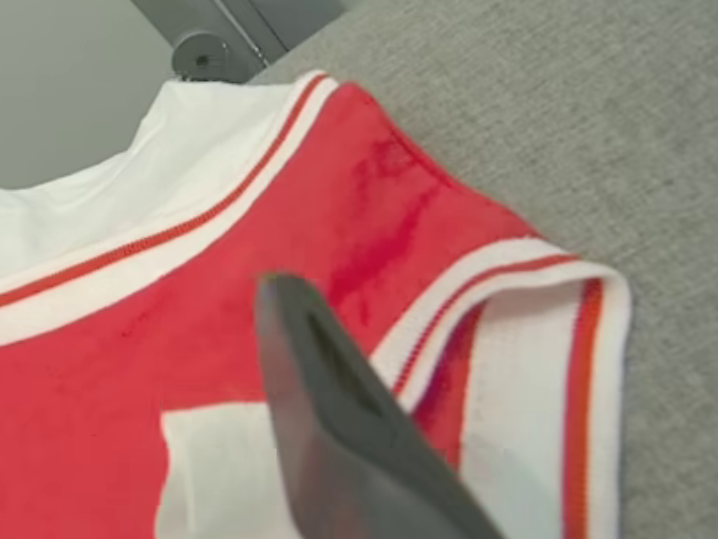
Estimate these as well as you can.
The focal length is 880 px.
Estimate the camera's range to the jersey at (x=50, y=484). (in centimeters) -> 19.4 centimeters.
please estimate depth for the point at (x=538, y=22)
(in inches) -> 8.6 inches.
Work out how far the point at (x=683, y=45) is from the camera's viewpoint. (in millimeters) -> 193 millimeters.
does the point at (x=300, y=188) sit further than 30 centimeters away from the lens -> No.
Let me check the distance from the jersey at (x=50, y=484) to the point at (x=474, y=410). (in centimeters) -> 9.6 centimeters.
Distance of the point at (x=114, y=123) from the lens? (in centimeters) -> 57.1 centimeters.
